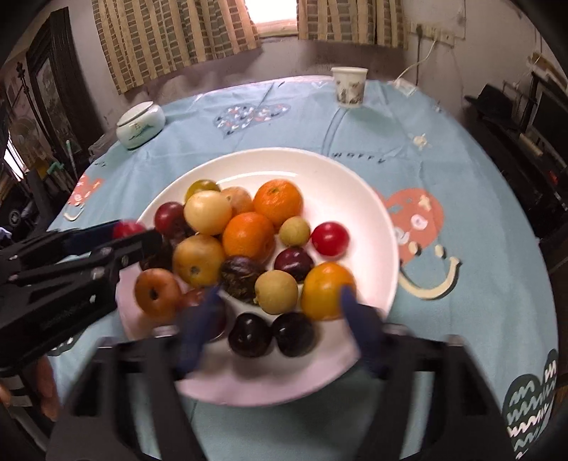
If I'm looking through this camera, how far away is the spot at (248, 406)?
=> 0.100 m
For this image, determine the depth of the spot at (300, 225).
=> 0.173 m
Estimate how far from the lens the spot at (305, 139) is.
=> 0.311 m
